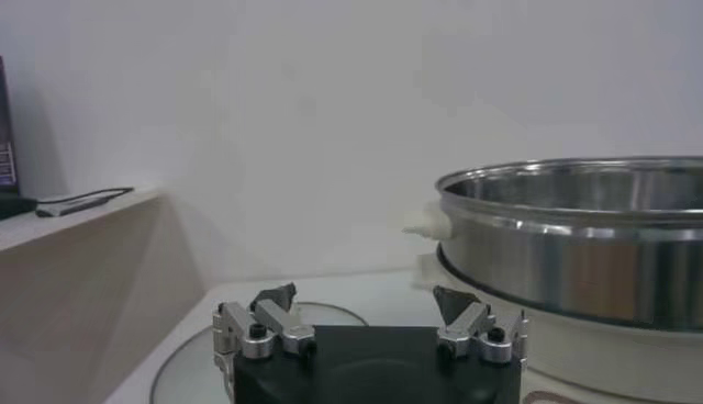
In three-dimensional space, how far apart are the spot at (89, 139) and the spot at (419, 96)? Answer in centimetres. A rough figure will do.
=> 64 cm
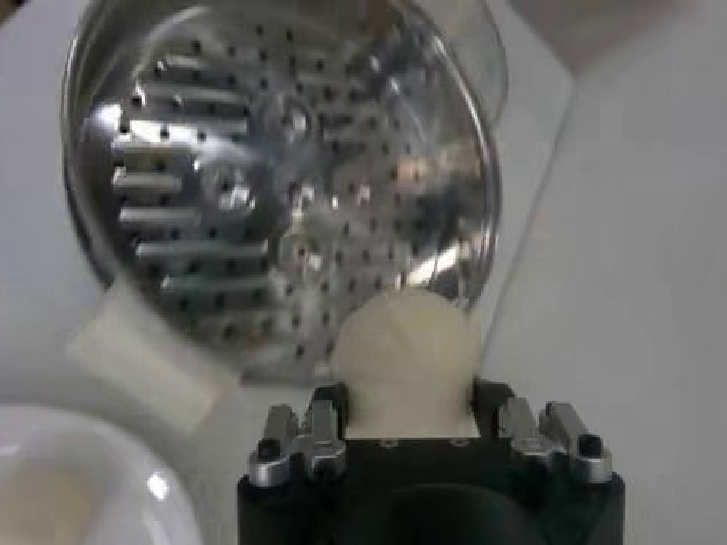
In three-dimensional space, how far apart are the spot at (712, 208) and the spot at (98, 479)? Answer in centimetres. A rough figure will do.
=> 63 cm
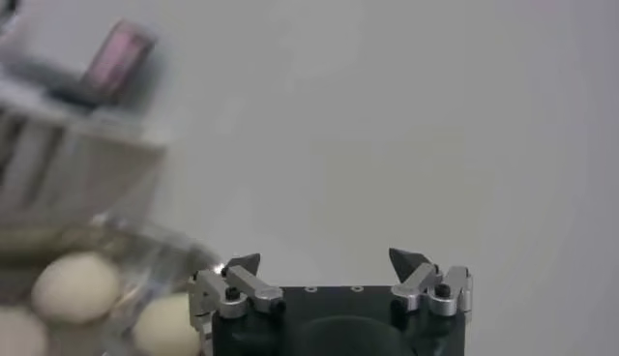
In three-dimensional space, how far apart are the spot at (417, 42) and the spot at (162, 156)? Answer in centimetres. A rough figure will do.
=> 75 cm
